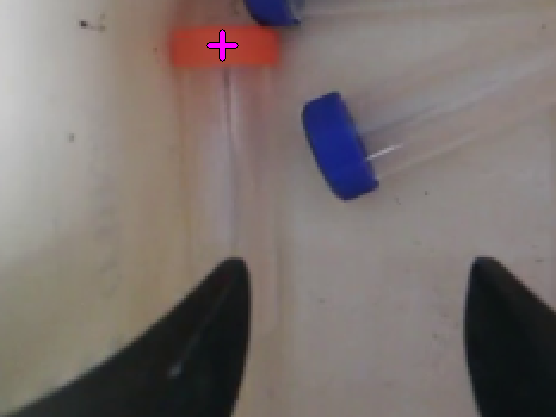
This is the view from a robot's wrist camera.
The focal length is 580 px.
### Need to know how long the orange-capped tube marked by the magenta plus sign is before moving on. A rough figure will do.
Approx. 4 cm.

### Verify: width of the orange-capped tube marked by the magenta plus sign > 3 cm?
No.

